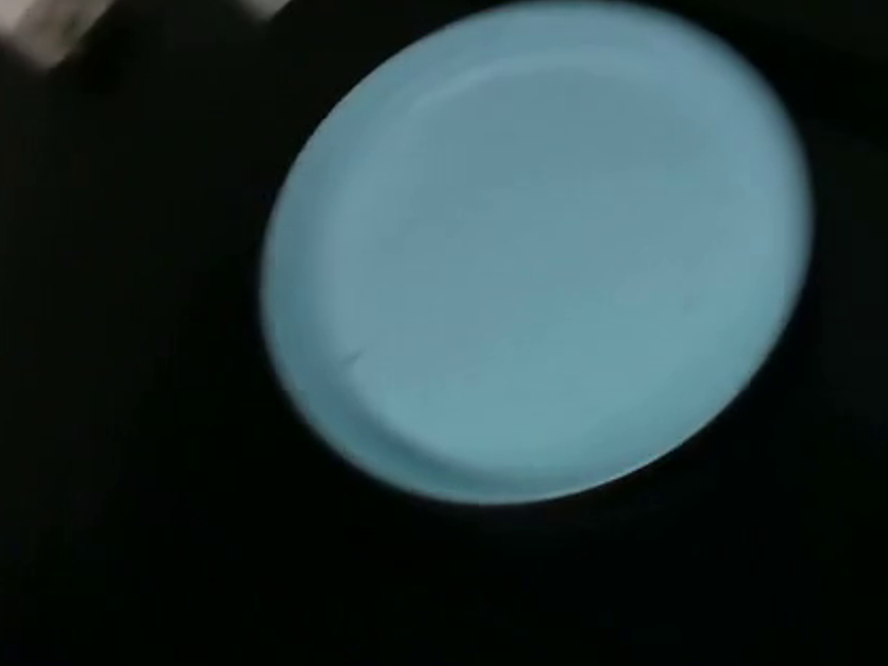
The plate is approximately 19.2 centimeters in width.
